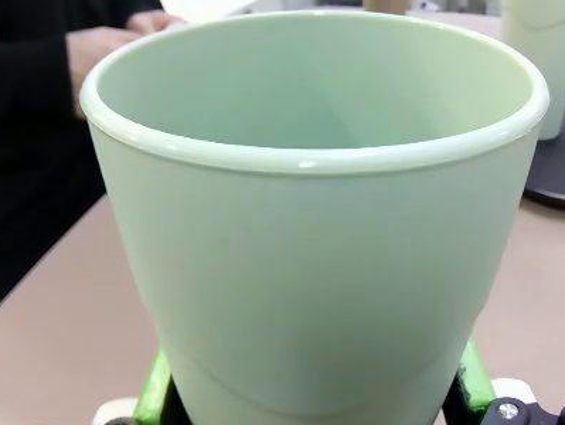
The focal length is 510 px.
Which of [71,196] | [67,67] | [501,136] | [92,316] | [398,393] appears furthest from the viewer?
[71,196]

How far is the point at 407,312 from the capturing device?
7.2cm

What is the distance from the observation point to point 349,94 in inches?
4.70

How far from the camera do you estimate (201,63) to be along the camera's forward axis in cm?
10.9

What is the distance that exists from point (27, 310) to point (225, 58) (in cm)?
23.0

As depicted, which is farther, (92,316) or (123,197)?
(92,316)

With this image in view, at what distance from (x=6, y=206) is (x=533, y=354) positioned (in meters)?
0.498

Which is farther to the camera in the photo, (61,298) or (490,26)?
(490,26)

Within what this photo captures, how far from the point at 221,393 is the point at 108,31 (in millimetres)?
447

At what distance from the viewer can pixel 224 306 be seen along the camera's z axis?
0.071 m

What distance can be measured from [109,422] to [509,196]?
0.283 ft

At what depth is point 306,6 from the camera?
3.639 metres

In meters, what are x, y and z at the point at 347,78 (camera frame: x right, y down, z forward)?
(0.015, -0.031, 0.118)

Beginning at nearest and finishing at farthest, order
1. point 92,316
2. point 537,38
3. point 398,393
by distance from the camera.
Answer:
point 398,393
point 92,316
point 537,38

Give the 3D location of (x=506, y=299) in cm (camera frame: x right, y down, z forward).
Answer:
(12.6, 5.0, 27.1)

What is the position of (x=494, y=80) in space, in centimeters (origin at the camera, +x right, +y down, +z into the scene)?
(4.0, -2.4, 9.0)

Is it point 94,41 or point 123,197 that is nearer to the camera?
point 123,197

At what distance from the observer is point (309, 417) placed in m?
0.086

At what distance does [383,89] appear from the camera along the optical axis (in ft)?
0.380

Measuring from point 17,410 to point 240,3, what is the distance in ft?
3.541

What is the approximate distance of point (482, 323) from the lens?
25.6 centimetres

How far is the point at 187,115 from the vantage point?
11.0 centimetres

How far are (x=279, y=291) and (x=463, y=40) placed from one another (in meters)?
0.065
